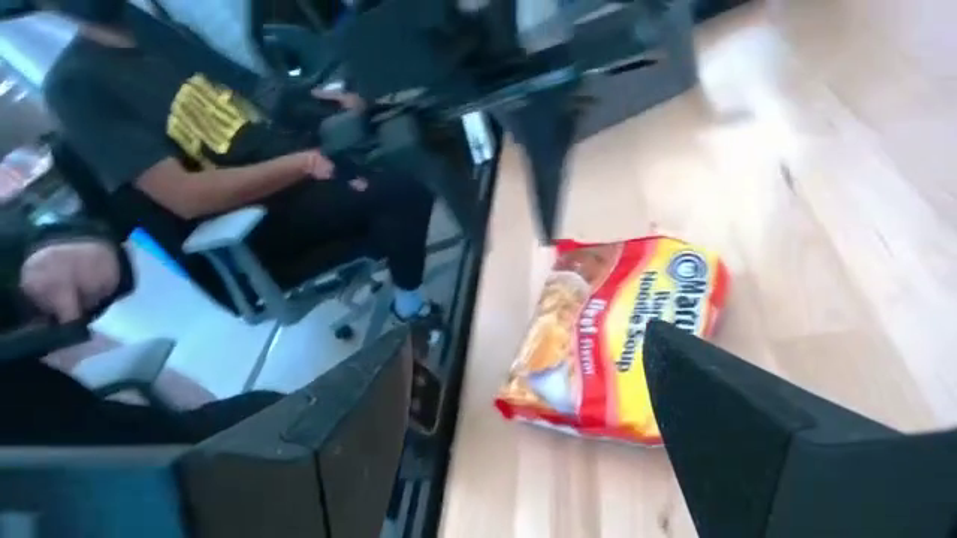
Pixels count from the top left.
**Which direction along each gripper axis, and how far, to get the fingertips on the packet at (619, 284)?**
Right by 2.9 inches, down by 2.1 inches, forward by 6.6 inches

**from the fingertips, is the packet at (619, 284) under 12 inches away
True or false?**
True

